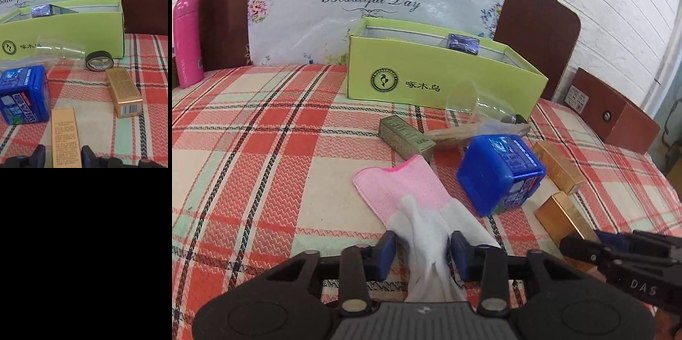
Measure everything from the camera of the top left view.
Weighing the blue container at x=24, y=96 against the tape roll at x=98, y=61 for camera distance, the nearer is the blue container.
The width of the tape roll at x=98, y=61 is 46 mm.
